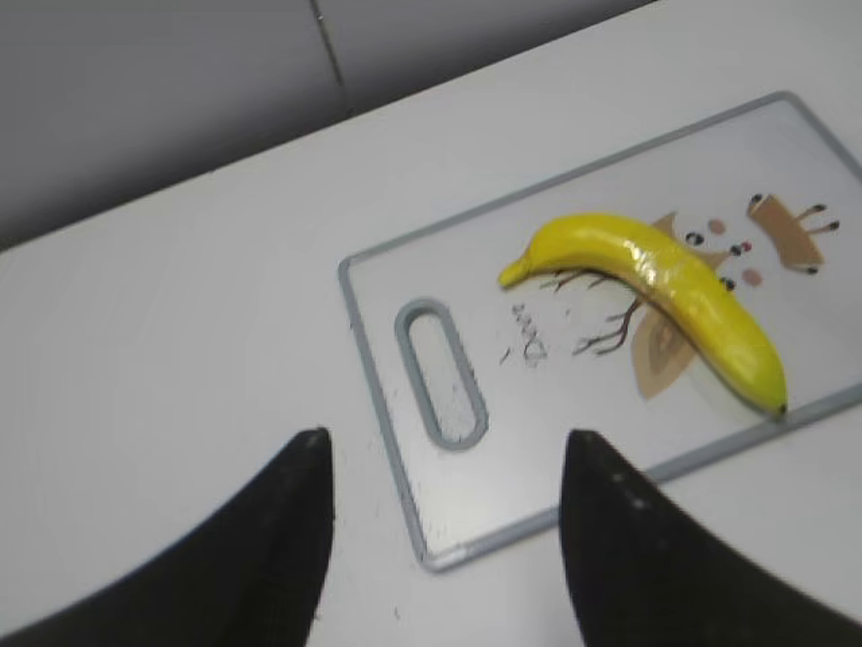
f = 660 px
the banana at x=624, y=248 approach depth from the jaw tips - 303 mm
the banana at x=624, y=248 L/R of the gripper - right
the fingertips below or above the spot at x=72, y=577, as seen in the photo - above
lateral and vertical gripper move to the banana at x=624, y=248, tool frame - 116 mm to the right, 40 mm down
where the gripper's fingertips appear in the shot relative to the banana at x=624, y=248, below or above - below
